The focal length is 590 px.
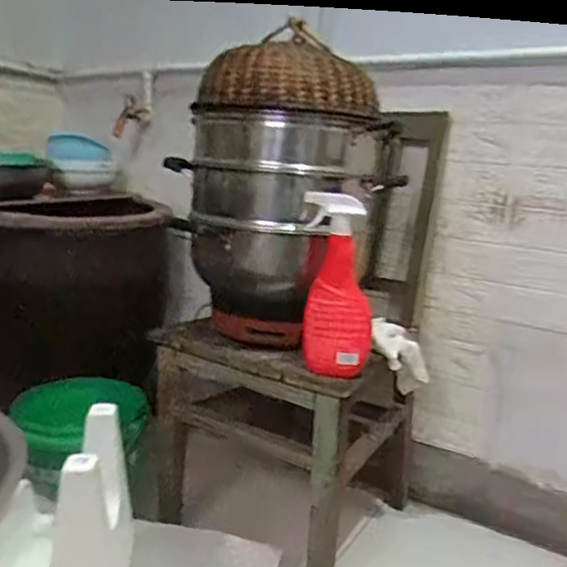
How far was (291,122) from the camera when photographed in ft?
2.770

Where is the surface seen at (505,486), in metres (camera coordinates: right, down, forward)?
(0.465, 0.426, 1.247)

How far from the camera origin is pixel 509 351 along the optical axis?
119.4 centimetres

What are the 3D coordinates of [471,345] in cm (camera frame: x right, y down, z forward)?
(38.7, 12.7, 122.2)

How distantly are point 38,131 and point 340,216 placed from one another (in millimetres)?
1098

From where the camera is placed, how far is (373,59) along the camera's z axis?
1.183 m

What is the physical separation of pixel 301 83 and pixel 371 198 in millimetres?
253

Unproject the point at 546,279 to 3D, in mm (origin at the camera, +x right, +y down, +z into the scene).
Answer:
(508, -7, 1149)

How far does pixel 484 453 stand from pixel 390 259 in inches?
18.23

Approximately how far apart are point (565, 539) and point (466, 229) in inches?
25.67

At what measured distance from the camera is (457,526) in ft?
4.144

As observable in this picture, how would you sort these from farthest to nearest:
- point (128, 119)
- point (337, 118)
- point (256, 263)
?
point (128, 119) → point (256, 263) → point (337, 118)

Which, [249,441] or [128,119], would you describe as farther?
[128,119]

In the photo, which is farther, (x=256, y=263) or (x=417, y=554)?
(x=417, y=554)

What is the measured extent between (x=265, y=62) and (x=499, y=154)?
0.526 m

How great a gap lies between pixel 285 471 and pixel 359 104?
60.9 cm

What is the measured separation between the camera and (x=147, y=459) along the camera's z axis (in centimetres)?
116.1

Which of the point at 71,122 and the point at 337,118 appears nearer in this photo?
the point at 337,118

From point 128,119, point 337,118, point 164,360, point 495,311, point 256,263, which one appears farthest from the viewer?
point 128,119

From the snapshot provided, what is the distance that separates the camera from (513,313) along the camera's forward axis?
118.1cm

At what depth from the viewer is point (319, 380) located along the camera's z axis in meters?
0.893

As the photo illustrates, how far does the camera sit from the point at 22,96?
154.0 centimetres

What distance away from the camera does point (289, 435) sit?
96.8 centimetres
